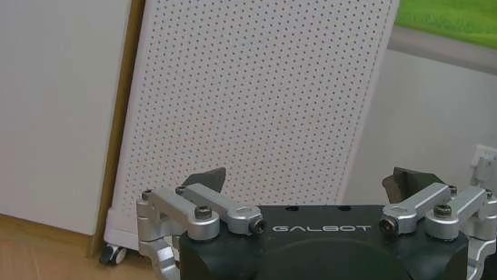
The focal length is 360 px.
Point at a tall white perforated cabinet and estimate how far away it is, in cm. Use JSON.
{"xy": [273, 41], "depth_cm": 79.1}
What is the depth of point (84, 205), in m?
0.865
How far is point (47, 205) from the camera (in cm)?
86.8
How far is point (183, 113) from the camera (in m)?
0.828
